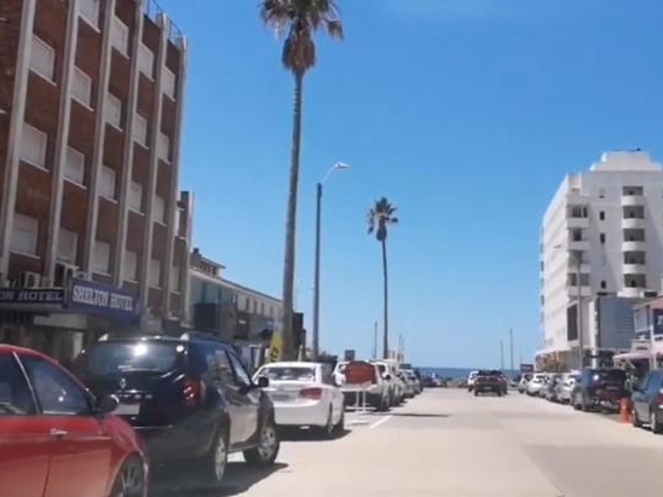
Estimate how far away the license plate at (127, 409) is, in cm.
1158.6
